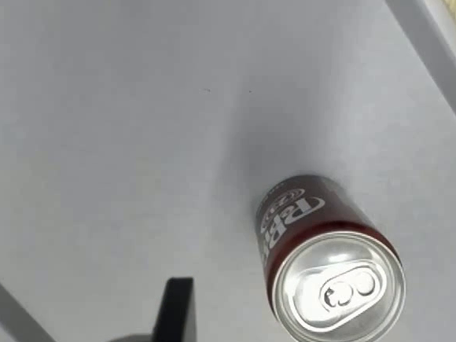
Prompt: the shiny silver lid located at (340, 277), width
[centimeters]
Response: About 5.3 centimeters.

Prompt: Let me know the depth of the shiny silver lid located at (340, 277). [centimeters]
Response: About 22.9 centimeters.

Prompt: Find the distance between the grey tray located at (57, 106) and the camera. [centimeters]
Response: About 30.9 centimeters.

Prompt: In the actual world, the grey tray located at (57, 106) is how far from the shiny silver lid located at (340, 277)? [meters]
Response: About 0.181 meters.

